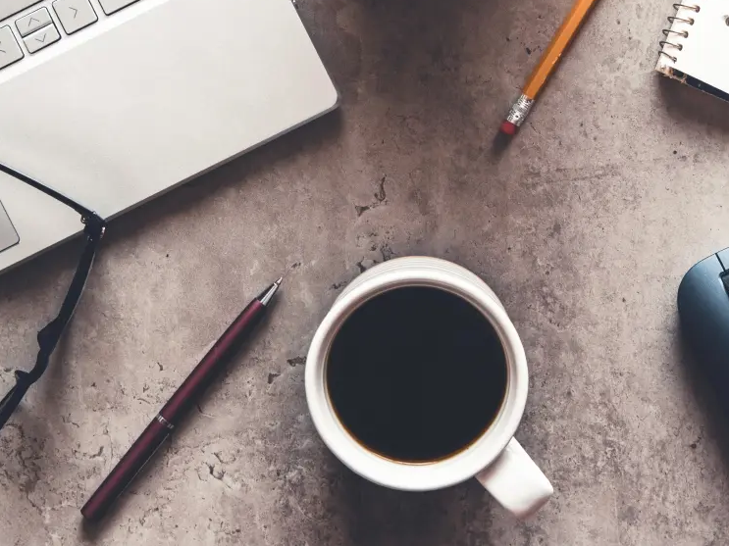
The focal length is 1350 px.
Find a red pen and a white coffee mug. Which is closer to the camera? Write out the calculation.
Red pen: pixel (178, 406), depth ≈ 62.8 cm
White coffee mug: pixel (467, 462), depth ≈ 56.4 cm
Compare the depths: 56.4 < 62.8
Answer: white coffee mug
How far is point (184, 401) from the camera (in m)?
0.628
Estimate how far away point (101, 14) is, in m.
0.590
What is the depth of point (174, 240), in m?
0.635
